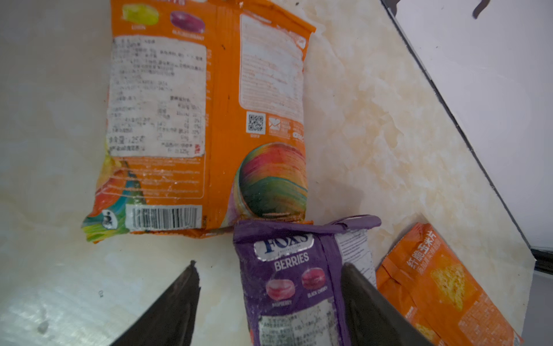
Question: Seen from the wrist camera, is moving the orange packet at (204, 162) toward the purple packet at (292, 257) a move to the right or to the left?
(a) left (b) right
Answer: (b)

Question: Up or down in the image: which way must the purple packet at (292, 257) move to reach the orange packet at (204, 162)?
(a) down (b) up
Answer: (b)

